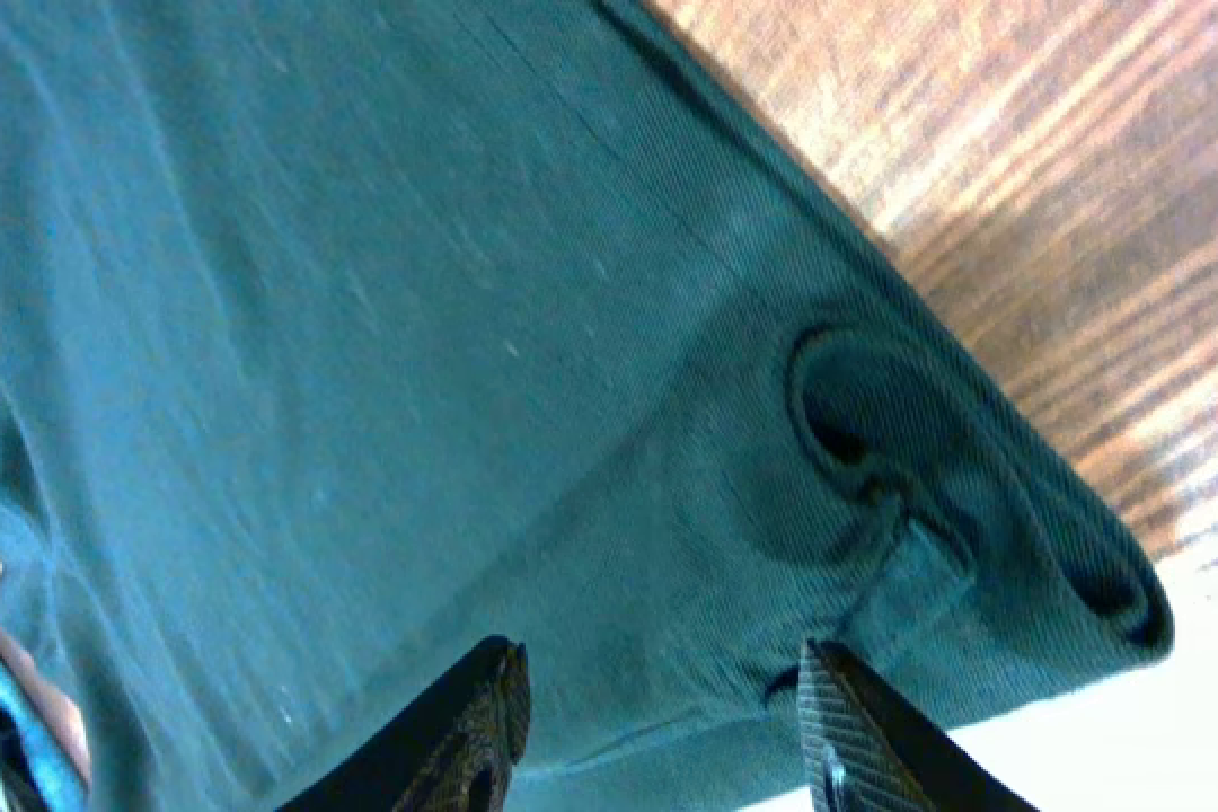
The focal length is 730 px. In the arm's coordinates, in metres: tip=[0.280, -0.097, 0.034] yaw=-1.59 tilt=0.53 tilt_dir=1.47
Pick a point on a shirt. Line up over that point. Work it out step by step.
Shirt: pixel (896, 472)
Where the gripper would land: (775, 535)
Offset right in the image ≈ 0.017 m
Offset up in the image ≈ 0.015 m
Image right, in the arm's axes = (cos(yaw), sin(yaw)) = (cos(-1.59), sin(-1.59)) = (-0.019, -1.000)
Image up, in the arm's axes = (-sin(yaw), cos(yaw)) = (1.000, -0.019)
Move = offset right * image right + offset up * image up = 0.017 * (-0.019, -1.000) + 0.015 * (1.000, -0.019) = (0.015, -0.017) m
Target = tip + move = (0.280, -0.097) + (0.015, -0.017) = (0.295, -0.114) m
Distance to move = sqrt(0.015^2 + (-0.017)^2) = 0.023 m
Lined up before the move (within 0.02 m)? 0.023 >= 0.02, so no
